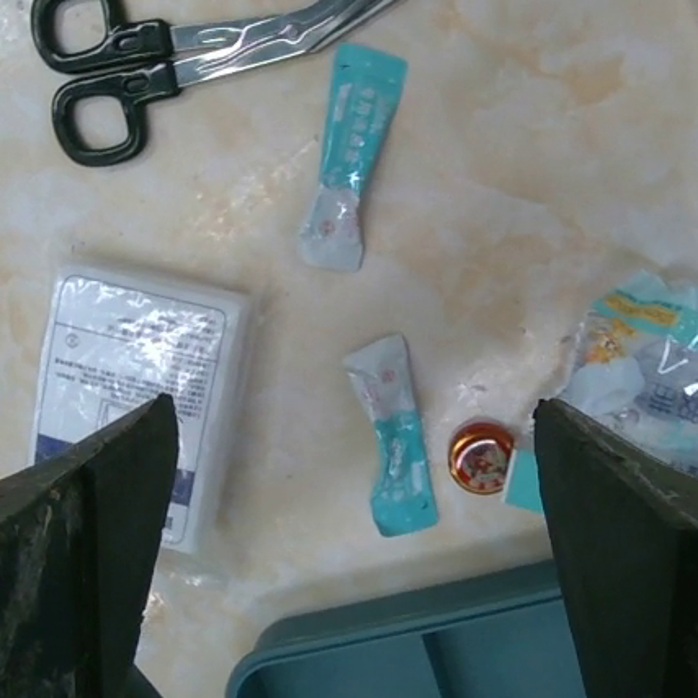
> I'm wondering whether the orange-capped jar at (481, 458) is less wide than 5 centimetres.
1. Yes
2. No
1. Yes
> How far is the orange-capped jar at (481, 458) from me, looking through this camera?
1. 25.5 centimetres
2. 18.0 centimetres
1. 25.5 centimetres
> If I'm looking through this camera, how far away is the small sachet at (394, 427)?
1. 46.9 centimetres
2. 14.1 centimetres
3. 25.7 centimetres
3. 25.7 centimetres
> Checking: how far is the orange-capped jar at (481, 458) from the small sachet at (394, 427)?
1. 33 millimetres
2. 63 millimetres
1. 33 millimetres
